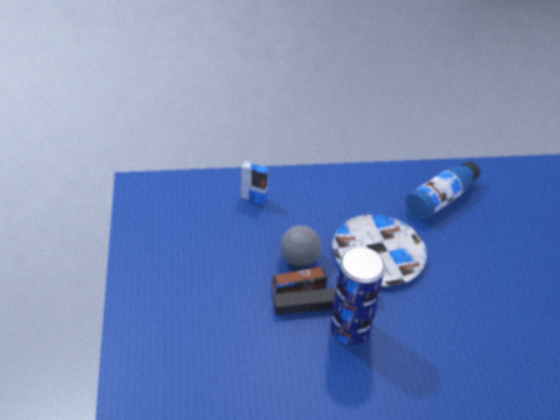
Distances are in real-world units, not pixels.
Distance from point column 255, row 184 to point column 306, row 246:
14.8 cm
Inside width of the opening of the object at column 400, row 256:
12.9 cm
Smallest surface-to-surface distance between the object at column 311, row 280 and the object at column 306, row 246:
1.0 cm
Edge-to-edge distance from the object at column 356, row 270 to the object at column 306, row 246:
7.7 cm
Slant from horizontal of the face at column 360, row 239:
0°
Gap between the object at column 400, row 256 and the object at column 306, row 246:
2.3 cm
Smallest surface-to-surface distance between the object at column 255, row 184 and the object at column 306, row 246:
8.8 cm
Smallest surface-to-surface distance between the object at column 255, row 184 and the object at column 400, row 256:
12.0 cm
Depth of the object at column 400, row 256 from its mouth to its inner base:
0.8 cm
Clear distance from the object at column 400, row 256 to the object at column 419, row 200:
2.9 cm
